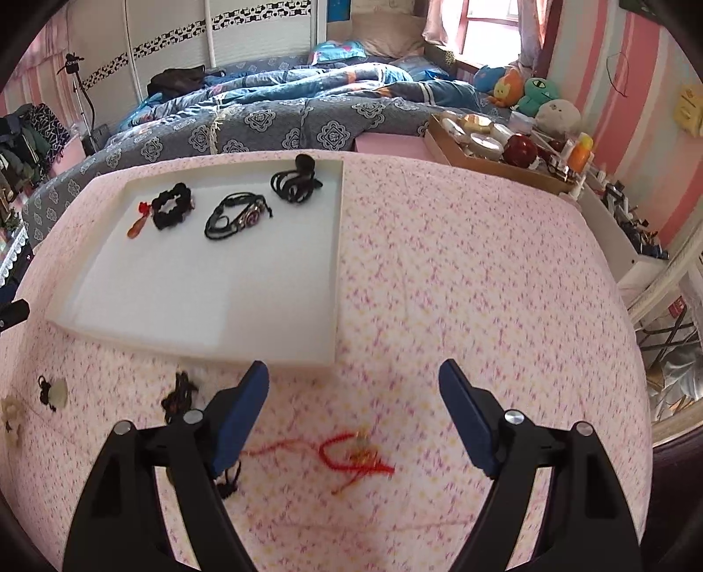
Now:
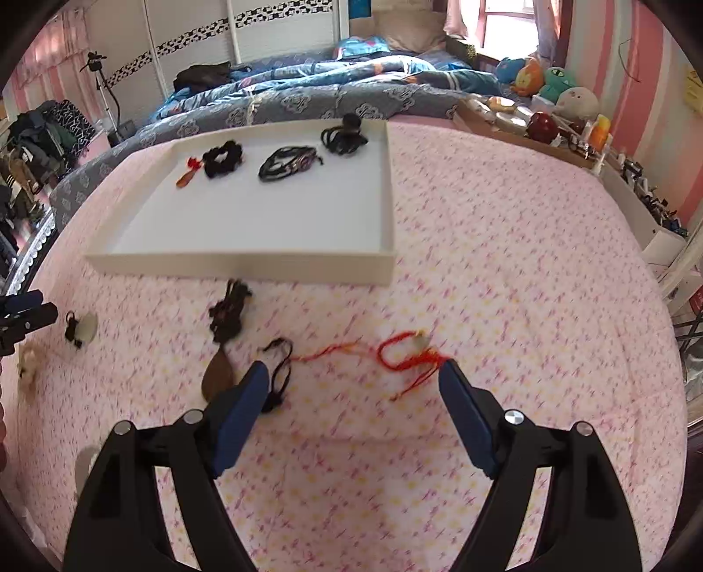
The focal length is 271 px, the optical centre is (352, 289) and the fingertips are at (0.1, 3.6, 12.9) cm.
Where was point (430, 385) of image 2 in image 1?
[370, 479]
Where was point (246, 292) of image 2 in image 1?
[193, 388]
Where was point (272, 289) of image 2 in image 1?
[218, 378]
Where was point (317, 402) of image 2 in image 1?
[266, 492]
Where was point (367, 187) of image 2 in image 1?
[317, 249]
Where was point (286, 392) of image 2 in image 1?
[239, 481]
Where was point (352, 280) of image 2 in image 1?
[293, 376]
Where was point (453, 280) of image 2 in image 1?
[401, 369]
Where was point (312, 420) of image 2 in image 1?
[263, 506]
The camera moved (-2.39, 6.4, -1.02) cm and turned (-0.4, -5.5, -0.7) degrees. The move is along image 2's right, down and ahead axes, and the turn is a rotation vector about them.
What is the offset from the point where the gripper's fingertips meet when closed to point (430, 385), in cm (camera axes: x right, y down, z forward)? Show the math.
Same point in image 1: (370, 479)
Lens distortion: too large to triangulate
Depth ~ 15.3 cm
Right of the camera ~ 4.8 cm
Down from the camera ~ 5.9 cm
From the fingertips = (right, down, depth) - fingertips = (4.8, 5.9, 15.3) - (0.1, 3.6, 12.9) = (4.7, 2.3, 2.4) cm
Between the fingers? no
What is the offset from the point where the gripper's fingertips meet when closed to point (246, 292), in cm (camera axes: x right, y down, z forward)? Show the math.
Same point in image 1: (193, 388)
Lens distortion: too large to triangulate
Depth ~ 17.3 cm
Right of the camera ~ -7.1 cm
Down from the camera ~ 0.2 cm
From the fingertips = (right, down, depth) - fingertips = (-7.1, 0.2, 17.3) - (0.1, 3.6, 12.9) = (-7.2, -3.4, 4.4) cm
Between the fingers? no
